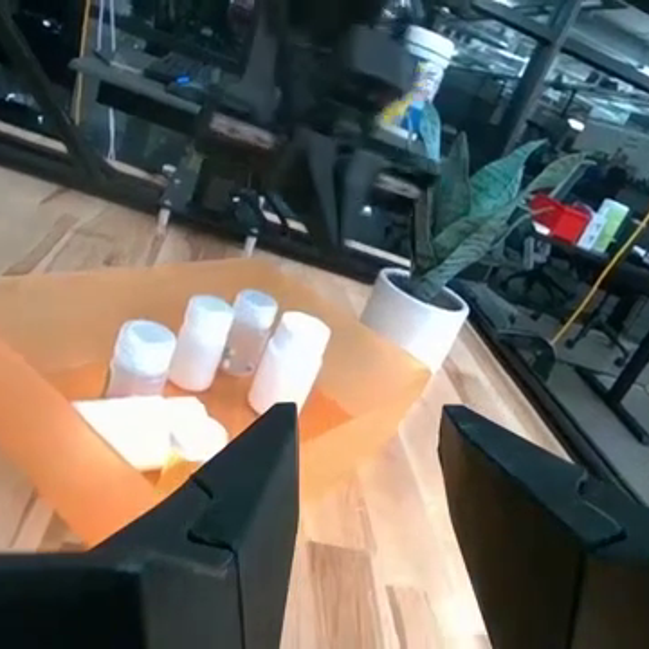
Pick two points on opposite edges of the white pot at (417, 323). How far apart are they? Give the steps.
Actual span ~ 9.3 cm
Edge pixels: (373, 285), (454, 339)
Apparent span = sqrt((454 - 373)**2 + (339 - 285)**2) = 97 px
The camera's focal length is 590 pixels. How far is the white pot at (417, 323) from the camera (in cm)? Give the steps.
Depth = focal length * actual span / apparent span = 590 * 9.3 / 97 = 56.6 cm
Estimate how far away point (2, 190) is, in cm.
60.9
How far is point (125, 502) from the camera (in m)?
0.243
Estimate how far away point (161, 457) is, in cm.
30.4
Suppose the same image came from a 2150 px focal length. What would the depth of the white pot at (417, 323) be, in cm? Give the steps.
Depth = focal length * actual span / apparent span = 2150 * 9.3 / 97 = 206.1 cm
